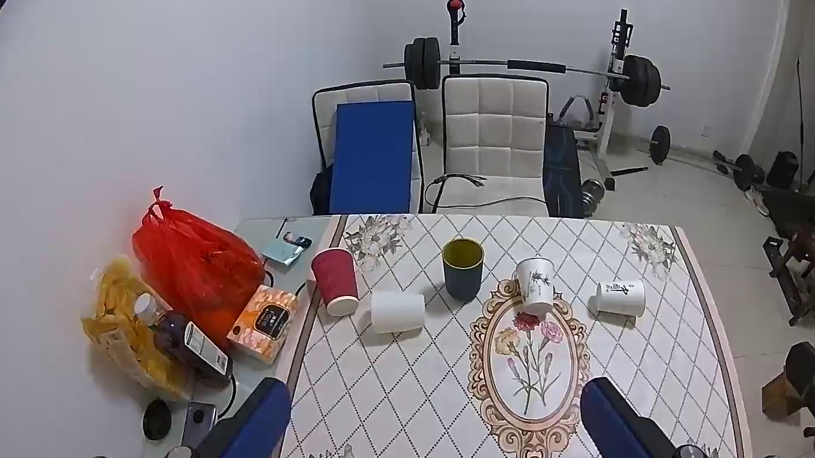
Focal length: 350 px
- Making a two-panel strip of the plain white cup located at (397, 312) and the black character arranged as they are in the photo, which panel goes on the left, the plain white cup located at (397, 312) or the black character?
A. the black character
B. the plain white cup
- B
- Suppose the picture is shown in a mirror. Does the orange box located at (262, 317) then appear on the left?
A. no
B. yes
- A
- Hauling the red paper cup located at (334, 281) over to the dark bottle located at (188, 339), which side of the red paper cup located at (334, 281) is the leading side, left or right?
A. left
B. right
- A
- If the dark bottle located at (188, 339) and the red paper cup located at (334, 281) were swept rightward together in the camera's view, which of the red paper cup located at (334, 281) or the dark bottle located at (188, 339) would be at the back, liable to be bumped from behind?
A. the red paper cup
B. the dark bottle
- B
